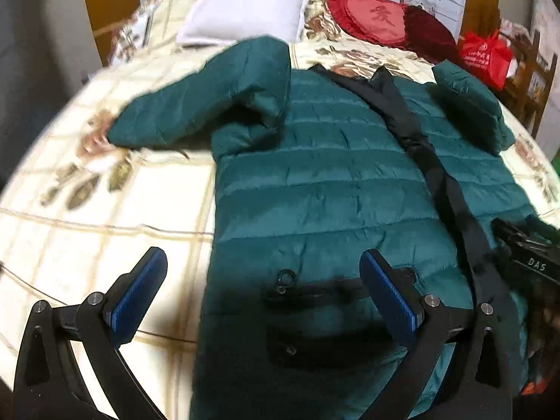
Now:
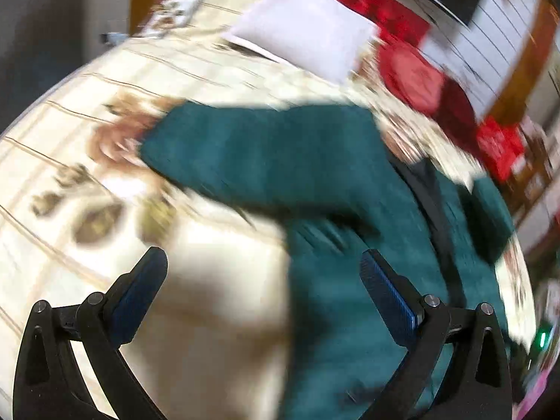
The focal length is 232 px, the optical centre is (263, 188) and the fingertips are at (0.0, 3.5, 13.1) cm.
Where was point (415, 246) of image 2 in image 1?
[370, 139]
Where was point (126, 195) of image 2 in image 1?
[102, 168]
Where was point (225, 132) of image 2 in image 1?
[161, 101]
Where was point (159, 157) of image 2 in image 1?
[119, 136]
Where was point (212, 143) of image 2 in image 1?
[154, 112]
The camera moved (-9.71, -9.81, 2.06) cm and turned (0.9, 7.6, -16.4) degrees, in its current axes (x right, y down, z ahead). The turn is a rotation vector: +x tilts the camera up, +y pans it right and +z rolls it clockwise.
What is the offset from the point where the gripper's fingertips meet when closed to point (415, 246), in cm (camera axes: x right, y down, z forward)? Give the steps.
Match in image 1: (370, 139)
Lens distortion: too large to triangulate
Depth by eye ≈ 23.8 cm
Right of the camera ≈ 19.1 cm
Down from the camera ≈ 7.2 cm
From the fingertips = (right, down, depth) − fingertips = (19.1, 7.2, 23.8) − (0.0, 3.5, 13.1) = (19.1, 3.7, 10.7) cm
If I closed now, would that point be between the fingertips? no
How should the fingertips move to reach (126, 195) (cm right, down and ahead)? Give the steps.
Match in image 1: (102, 168)
Lens distortion: too large to triangulate
Depth by eye ≈ 21.2 cm
Right of the camera ≈ -14.3 cm
Down from the camera ≈ 0.7 cm
From the fingertips = (right, down, depth) − fingertips = (-14.3, 0.7, 21.2) − (0.0, 3.5, 13.1) = (-14.3, -2.8, 8.1) cm
If I closed now, would that point be between the fingertips? no
